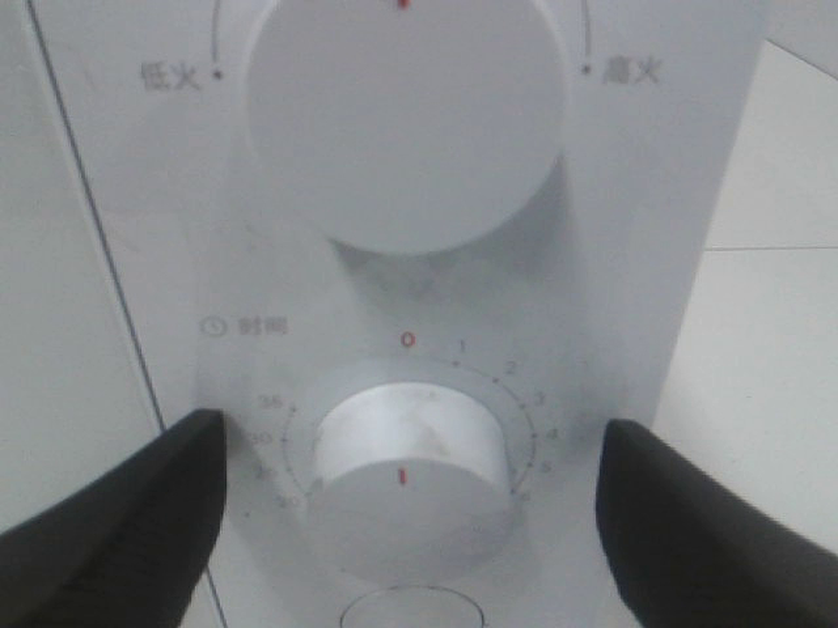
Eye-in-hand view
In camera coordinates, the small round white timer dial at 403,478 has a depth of 10.7 centimetres.
